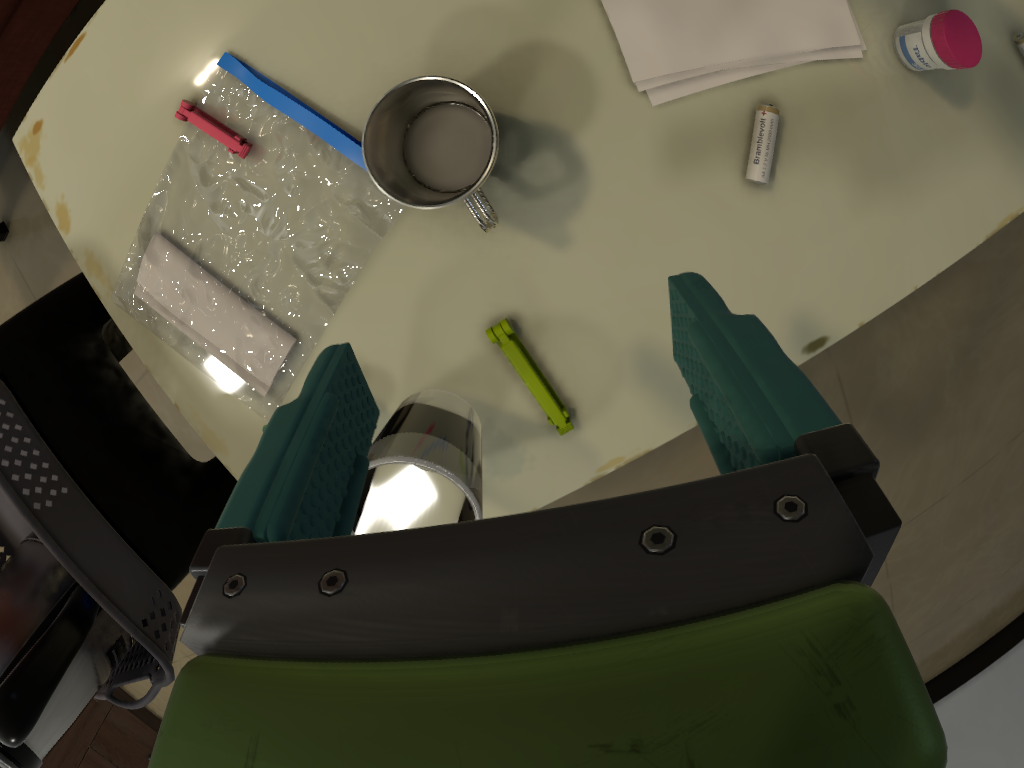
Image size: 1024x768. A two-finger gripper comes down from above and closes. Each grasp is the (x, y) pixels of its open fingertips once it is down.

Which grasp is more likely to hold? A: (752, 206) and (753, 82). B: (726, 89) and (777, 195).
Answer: A

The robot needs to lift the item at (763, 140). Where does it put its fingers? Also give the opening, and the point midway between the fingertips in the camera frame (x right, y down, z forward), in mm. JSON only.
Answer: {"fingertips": [[732, 137], [783, 151]], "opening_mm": 35, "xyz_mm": [149, -145, 266]}

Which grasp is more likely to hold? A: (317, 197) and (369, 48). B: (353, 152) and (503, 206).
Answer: B

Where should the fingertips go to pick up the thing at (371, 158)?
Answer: [[418, 222], [463, 67]]

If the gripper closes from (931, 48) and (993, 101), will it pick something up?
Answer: No

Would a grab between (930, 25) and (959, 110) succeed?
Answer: No

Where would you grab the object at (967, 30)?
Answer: [[917, 1], [946, 86]]

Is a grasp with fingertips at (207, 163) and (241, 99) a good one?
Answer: Yes

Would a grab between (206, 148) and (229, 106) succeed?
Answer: Yes

